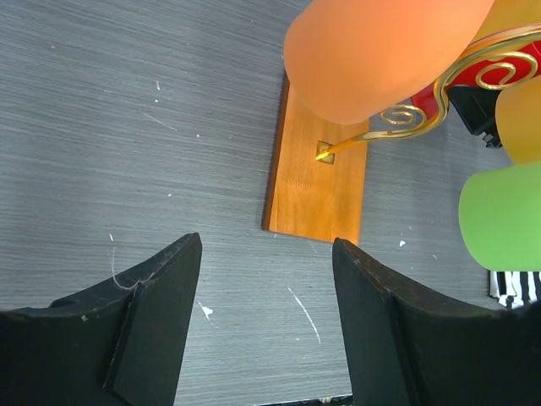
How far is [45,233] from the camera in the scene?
29.9cm

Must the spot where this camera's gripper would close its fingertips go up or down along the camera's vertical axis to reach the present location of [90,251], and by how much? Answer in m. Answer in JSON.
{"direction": "down", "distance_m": 0.028}

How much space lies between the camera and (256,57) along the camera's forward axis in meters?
0.403

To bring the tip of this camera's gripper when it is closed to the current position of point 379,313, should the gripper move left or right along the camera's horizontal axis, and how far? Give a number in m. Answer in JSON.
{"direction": "right", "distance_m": 0.031}

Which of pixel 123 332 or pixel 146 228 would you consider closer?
pixel 123 332

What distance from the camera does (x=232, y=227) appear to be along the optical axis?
1.207ft

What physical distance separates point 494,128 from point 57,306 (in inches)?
18.86

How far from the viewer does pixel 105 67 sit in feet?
1.096

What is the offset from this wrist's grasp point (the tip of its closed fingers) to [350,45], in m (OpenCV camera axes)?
(0.042, -0.097, 0.015)

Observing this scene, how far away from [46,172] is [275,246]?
9.51 inches

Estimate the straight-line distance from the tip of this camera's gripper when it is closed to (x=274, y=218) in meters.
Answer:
0.217

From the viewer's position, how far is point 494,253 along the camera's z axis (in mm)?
240

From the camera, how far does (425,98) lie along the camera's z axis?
0.501 meters

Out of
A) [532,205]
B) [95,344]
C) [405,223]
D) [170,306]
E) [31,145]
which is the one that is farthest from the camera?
[405,223]

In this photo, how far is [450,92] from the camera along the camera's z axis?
442 millimetres

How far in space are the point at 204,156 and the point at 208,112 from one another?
5.0 centimetres

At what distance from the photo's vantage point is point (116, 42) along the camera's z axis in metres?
0.341

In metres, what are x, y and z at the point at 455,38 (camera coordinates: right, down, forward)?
(0.082, -0.073, 0.144)

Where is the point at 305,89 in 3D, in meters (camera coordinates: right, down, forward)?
(0.022, -0.072, 0.207)

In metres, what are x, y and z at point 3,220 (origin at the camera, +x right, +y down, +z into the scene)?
(-0.235, 0.014, 0.288)

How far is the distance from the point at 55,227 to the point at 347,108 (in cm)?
27.7

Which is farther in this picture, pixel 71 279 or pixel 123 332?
pixel 71 279

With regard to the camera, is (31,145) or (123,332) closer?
(123,332)

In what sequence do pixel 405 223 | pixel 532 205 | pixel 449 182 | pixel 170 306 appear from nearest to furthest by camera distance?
pixel 170 306 → pixel 532 205 → pixel 405 223 → pixel 449 182

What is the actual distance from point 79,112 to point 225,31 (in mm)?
189

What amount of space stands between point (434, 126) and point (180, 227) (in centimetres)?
26.1

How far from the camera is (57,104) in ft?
1.029
